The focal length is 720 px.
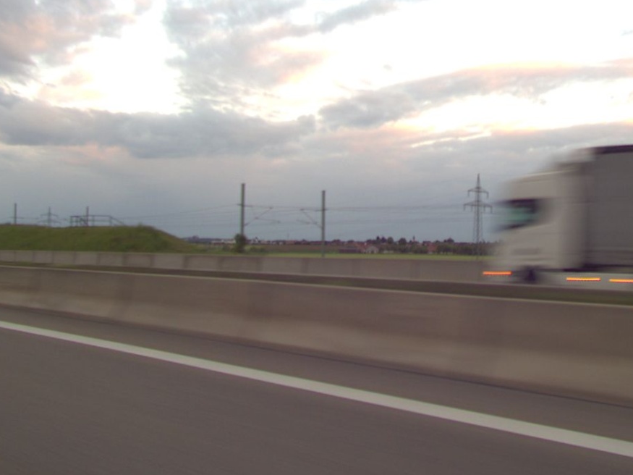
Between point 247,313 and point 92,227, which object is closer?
point 247,313

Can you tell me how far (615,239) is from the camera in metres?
17.9

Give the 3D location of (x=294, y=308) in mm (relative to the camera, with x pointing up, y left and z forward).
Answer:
(-865, 267, 9163)

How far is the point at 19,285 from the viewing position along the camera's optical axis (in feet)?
50.0

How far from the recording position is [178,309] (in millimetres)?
10949

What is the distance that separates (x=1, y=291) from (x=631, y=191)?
14.8 m

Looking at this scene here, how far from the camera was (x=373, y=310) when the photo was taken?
26.8 feet

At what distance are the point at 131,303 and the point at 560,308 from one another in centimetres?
755

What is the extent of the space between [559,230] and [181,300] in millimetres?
11901

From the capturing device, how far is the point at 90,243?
2472 inches

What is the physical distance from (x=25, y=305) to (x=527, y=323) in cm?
1086

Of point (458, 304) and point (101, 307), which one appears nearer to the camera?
point (458, 304)

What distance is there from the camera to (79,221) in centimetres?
7608

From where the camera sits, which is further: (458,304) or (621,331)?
(458,304)

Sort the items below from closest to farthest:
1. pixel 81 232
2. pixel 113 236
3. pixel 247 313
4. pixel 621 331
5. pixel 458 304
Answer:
pixel 621 331 < pixel 458 304 < pixel 247 313 < pixel 113 236 < pixel 81 232

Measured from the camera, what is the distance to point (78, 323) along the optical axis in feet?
40.1

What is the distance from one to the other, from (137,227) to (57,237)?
1110 cm

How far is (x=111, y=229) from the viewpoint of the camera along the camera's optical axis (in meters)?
66.3

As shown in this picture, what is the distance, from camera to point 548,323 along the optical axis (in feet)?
21.5

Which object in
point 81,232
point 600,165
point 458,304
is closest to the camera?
point 458,304

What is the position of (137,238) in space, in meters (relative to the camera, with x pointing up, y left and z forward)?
(-0.05, 14.65, 61.04)

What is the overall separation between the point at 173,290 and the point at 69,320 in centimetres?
270

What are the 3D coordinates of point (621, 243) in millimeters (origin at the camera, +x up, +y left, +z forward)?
(-161, -7760, 17776)
